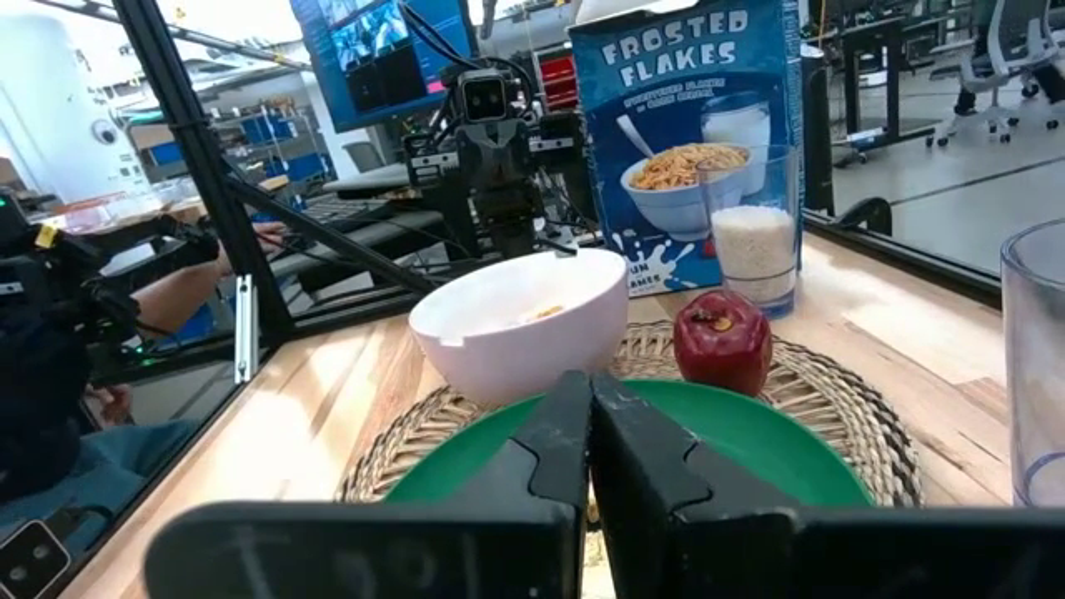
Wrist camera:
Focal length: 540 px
Determine whether the red apple at 723,340 is wider than 1 inch. (Y/N) Answer: Y.
The red apple at 723,340 and the spoon: which is further from the camera? Answer: The spoon.
How far off is the bowl at 501,351 from whoever took this picture, in inches? Answer: About 14.7 inches.
